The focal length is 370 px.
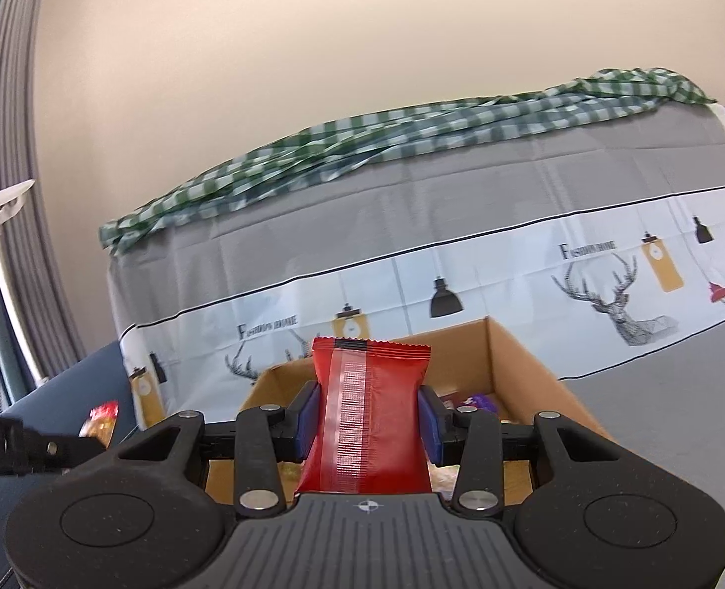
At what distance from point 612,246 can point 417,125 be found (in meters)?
0.45

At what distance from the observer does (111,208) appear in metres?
0.87

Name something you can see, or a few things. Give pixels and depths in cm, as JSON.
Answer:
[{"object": "red snack packet", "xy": [368, 414], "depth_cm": 12.5}]

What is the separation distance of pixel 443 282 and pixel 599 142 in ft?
1.57

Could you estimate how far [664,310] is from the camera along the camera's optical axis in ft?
1.66

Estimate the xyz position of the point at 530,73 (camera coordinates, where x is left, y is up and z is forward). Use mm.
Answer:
(-425, 569, 759)

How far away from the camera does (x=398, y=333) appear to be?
2.109 feet

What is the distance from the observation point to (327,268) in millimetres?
675

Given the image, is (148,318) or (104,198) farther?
(104,198)

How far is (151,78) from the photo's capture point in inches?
31.34

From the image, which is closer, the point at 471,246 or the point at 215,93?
the point at 471,246

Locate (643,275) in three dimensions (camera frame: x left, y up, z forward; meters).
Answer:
(-0.531, 0.040, 0.556)

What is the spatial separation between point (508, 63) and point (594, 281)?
593 mm

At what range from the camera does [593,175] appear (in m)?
0.62

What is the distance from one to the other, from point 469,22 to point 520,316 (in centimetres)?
75.8

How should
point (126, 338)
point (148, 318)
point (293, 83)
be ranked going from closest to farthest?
point (126, 338), point (148, 318), point (293, 83)

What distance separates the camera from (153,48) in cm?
77.6

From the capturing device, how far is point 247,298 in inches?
27.06
